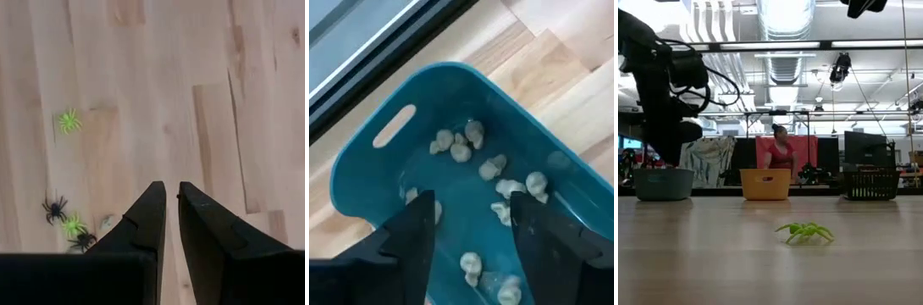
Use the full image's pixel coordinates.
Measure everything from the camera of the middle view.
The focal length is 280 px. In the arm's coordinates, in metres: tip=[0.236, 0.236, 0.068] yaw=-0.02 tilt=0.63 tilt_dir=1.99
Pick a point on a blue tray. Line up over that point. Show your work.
Blue tray: at (467, 207)
Where the gripper would land: (497, 207)
Error right in the picture ≈ -0.020 m
Error up in the picture ≈ 0.001 m
Picture right, in the arm's axes = (cos(yaw), sin(yaw)) = (cos(-0.02), sin(-0.02)) = (1.000, -0.020)
Picture up, in the arm's axes = (-sin(yaw), cos(yaw)) = (0.020, 1.000)
Move = error right × picture right + error up × picture up = -0.020 × (1.000, -0.020) + 0.001 × (0.020, 1.000) = (-0.020, 0.001) m
Target = tip + move = (0.236, 0.236) + (-0.020, 0.001) = (0.216, 0.237) m
Length of the move = √((-0.020)² + 0.001²) = 0.02002 m
Already lined up (within 0.02 m)? 0.02002 ≥ 0.02, so no
